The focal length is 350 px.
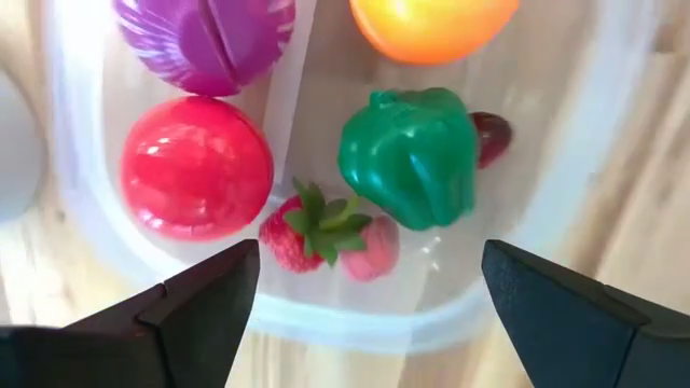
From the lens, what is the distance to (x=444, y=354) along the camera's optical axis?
0.202 meters

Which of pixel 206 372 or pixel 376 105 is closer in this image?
pixel 206 372

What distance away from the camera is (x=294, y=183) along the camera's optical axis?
0.158 meters

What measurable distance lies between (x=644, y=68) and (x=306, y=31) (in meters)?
0.137

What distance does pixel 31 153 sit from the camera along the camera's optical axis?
156 mm

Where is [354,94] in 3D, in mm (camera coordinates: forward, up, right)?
(143, 42, 3)

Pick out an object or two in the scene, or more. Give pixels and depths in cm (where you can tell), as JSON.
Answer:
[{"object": "strawberry", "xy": [325, 231]}, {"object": "red tomato", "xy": [195, 166]}, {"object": "orange fruit", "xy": [431, 23]}, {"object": "green pepper", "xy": [410, 156], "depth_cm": 10.5}]

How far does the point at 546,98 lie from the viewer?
0.467 ft

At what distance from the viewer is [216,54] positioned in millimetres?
102

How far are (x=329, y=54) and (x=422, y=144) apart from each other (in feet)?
0.196

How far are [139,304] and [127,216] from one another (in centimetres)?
12.5

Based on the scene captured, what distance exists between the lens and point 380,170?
10.8 centimetres

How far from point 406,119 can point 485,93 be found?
2.16 inches

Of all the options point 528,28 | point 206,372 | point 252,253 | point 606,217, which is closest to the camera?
point 206,372

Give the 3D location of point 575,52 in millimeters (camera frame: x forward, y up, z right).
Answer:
(135, 57, 89)

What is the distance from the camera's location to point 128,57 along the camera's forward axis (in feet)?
0.455

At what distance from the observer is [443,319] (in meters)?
0.191

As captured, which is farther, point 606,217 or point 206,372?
point 606,217
